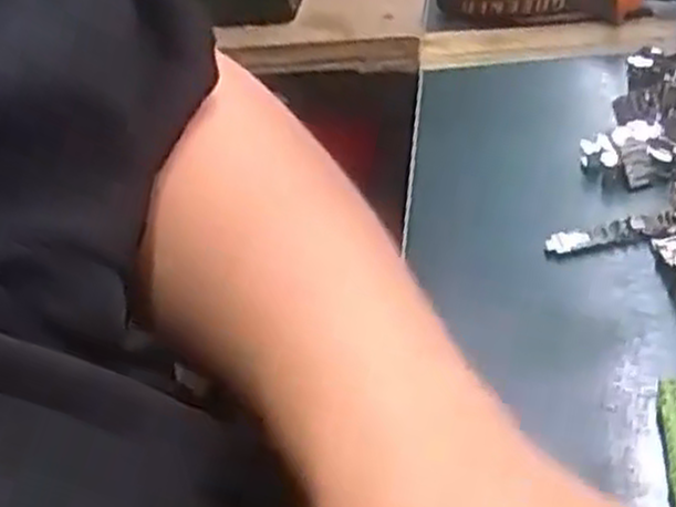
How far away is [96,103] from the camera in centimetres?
27.5

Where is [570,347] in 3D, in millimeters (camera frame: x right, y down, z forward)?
(90, 36, 329)

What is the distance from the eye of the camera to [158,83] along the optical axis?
29.6 centimetres

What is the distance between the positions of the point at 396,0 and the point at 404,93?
0.07m

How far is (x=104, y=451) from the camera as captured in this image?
0.643 feet

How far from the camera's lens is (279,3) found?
0.60 m

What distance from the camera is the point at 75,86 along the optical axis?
0.27 m

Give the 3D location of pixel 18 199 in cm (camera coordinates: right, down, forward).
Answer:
(-7.5, -1.1, 24.9)

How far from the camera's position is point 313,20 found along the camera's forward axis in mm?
611

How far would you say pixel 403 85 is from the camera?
581mm

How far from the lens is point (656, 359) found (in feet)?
1.02

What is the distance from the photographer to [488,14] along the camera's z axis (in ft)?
1.75

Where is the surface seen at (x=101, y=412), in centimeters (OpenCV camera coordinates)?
(-4.8, 3.5, 20.2)
